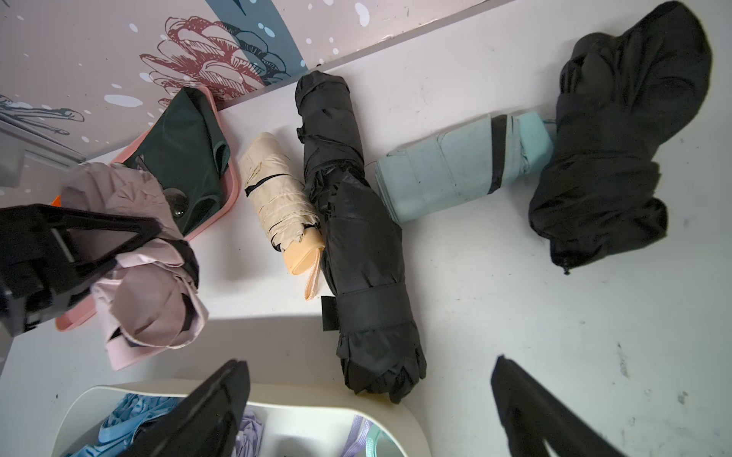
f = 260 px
(1) For my depth test, please say which of pixel x=561, y=420 and pixel x=580, y=120 is the farther object.
Solution: pixel x=580, y=120
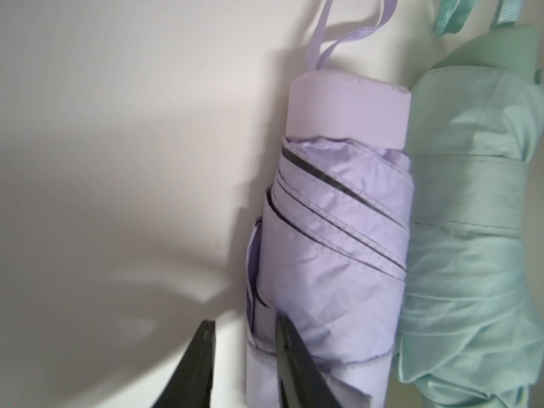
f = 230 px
(2) For my depth test, please say which of pixel x=255, y=299 and pixel x=425, y=29 is the farther object.
Solution: pixel x=425, y=29
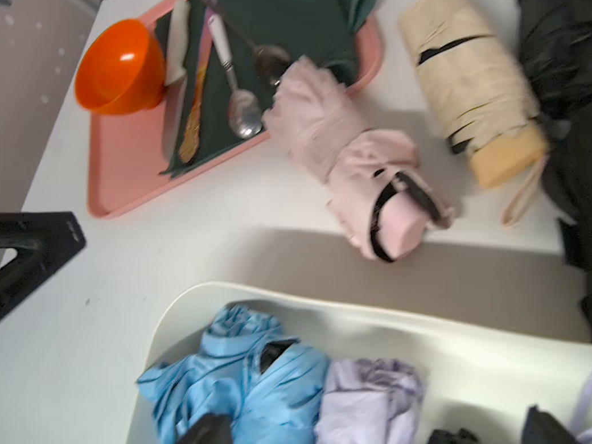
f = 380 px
(3) For my depth test, please say which of pixel x=329, y=167 and pixel x=229, y=203 is the farther object.
Solution: pixel x=229, y=203
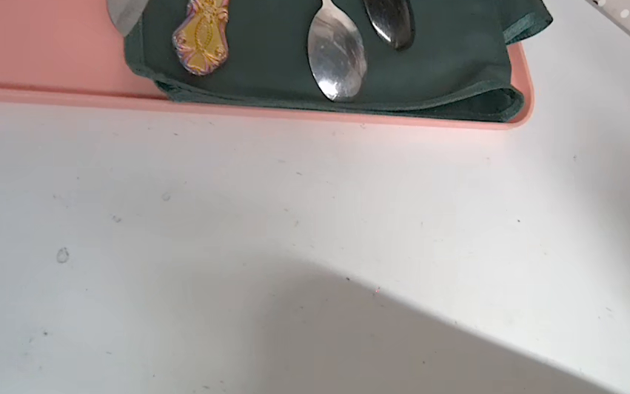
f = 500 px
(4) For my depth test, please say which of pixel x=554, y=156 and pixel x=519, y=370 is the farther object.
Solution: pixel x=554, y=156
